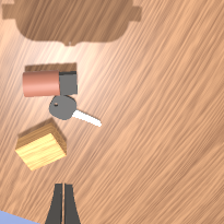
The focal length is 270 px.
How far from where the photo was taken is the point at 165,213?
0.353 meters

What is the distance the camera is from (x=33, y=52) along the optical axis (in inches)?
9.00

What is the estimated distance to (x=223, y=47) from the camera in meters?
0.255

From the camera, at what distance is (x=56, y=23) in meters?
0.221

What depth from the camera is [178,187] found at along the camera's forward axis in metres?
0.333

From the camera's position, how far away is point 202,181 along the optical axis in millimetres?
336

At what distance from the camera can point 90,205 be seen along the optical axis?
0.325 meters
